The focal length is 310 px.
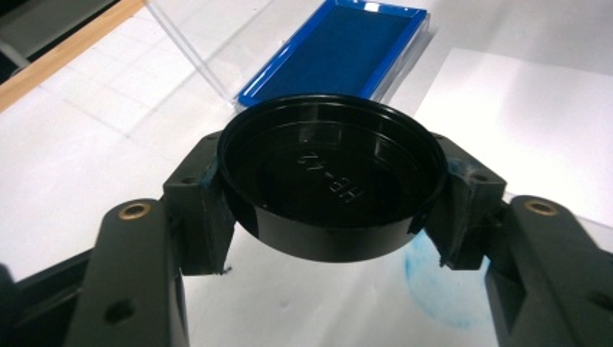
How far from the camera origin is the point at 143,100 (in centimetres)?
26.3

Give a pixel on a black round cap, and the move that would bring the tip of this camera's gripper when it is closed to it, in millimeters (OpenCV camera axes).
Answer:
(331, 177), offset (2, 6, -19)

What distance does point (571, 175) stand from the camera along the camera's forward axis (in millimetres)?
163

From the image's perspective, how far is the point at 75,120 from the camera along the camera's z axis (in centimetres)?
26.4

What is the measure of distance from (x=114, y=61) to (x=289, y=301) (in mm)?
290

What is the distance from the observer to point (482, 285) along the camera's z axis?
0.468 ft

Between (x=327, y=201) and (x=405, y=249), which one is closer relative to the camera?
(x=327, y=201)

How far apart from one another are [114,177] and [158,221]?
0.19 m

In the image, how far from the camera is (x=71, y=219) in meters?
0.21

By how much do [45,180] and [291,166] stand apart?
9.29 inches

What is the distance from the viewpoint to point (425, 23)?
0.23 metres

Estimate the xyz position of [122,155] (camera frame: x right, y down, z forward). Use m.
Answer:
(-0.137, -0.014, 0.231)

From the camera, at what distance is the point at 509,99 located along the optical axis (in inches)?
7.72

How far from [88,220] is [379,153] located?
0.665 ft

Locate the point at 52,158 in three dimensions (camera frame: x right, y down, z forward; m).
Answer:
(-0.199, -0.012, 0.244)

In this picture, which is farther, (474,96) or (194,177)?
(474,96)

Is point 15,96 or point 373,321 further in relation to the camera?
point 15,96

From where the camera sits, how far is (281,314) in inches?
5.97
